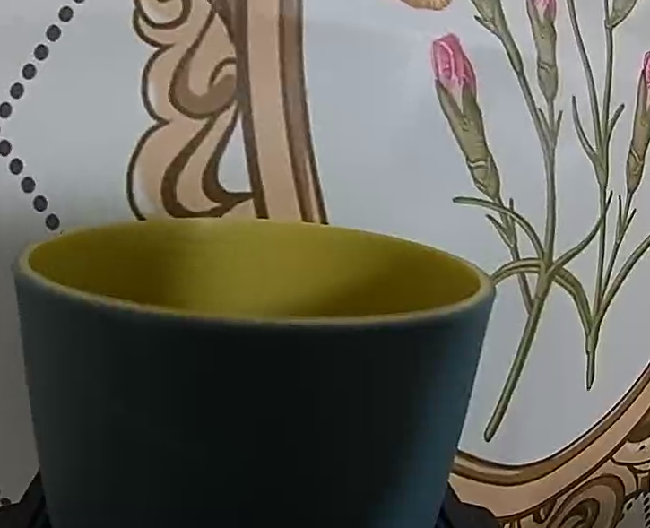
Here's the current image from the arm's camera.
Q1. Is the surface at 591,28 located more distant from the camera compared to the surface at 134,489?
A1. yep

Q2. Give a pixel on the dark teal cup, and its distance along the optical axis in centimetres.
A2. 242,505, 5.7 centimetres

